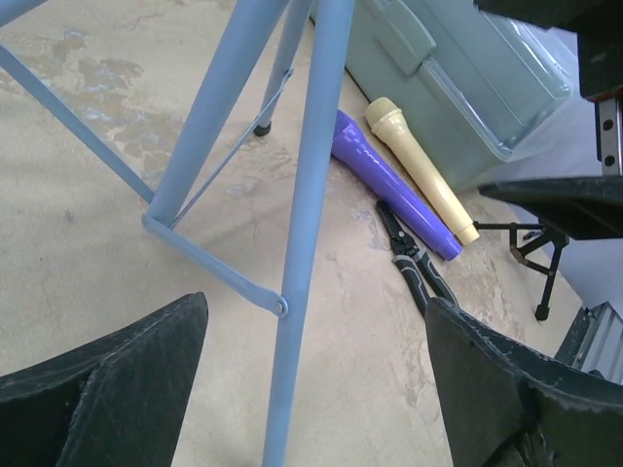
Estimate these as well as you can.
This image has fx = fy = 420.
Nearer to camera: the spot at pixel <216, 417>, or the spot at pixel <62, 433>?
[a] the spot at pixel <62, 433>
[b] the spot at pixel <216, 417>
[a]
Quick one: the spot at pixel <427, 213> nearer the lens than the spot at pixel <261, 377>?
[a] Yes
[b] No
[b]
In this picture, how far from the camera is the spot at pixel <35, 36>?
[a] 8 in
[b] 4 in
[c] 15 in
[c]
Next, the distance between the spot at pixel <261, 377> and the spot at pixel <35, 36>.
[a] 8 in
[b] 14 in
[b]
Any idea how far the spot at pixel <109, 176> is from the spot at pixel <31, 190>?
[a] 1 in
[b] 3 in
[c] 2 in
[c]
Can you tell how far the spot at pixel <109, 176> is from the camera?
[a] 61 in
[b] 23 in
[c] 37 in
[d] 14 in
[d]
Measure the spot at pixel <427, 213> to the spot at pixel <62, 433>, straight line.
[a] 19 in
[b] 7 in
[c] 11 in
[a]
